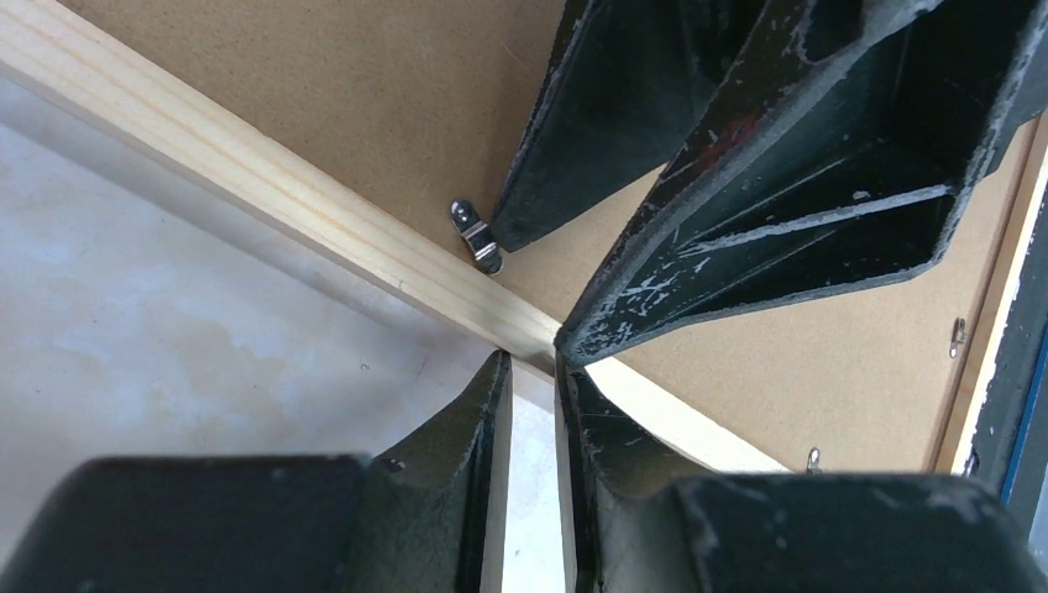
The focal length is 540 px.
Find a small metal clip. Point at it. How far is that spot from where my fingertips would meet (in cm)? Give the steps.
Where the fingertips would meet: at (533, 366), depth ≈ 14.9 cm
Small metal clip: at (471, 227), depth ≈ 14.6 cm
Ahead = object depth − fingertip depth = 14.6 − 14.9 = -0.3 cm
Right of the fingertips ≈ -1.7 cm
Down from the fingertips ≈ -3.8 cm
Distance = √(ahead² + right² + down²) = √((-0.3)² + (-1.7)² + (-3.8)²) = 4.2 cm
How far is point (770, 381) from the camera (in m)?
0.223
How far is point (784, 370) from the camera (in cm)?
22.7
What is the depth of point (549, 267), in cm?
16.3
